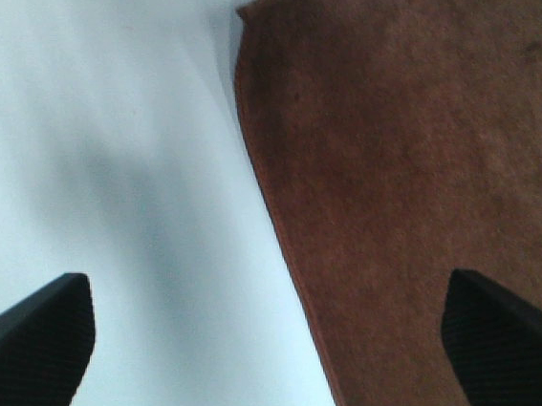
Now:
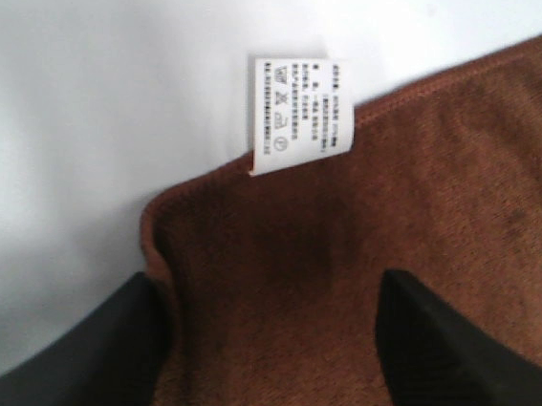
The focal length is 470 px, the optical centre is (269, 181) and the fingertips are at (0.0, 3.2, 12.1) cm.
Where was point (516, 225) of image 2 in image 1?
[533, 53]
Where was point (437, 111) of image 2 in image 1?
out of view
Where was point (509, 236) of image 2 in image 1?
[527, 61]
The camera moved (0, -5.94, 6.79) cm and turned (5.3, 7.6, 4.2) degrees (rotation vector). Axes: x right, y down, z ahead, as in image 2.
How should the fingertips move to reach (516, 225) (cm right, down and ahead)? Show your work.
In image 1: (533, 53)
Lens distortion: small
Corrected for the turn = (533, 53) rotated by (-5.3, -7.6, -4.2) degrees = (444, 90)
Parallax in y = 90 - 225 = -135 px
Pixels from centre = 90 - 181 = -91 px
Depth = (focal length * move down - pixels from centre * move ahead) / parallax = (470 * (-5.94) - (-91) * 6.79) / (-135) = (-2791.8 - (-617.89)) / (-135) = -2173.91 / (-135) = 16.1 cm
Right of the camera = (x - centre x) * depth / focal length = (516 - 269) * 16.1 / 470 = 8.5 cm
Down from the camera = (y - centre y) * depth / focal length = (225 - 181) * 16.1 / 470 = 1.5 cm
From the fingertips = (right, down, depth) - fingertips = (8.5, 1.5, 16.1) - (0.0, 3.2, 12.1) = (8.5, -1.7, 4.0) cm
Would closing now pinch that exact spot? no
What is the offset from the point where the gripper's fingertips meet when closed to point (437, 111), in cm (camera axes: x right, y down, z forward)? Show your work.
In image 1: out of view, so can't triangulate
Depth: about 15.0 cm
Right of the camera = (x - centre x) * depth / focal length = (437 - 269) * 15.0 / 470 = 5.4 cm
Down from the camera = (y - centre y) * depth / focal length = (111 - 181) * 15.0 / 470 = -2.2 cm
From the fingertips = (right, down, depth) - fingertips = (5.4, -2.2, 15.0) - (0.0, 3.2, 12.1) = (5.4, -5.4, 2.9) cm
Would closing now pinch that exact spot? no
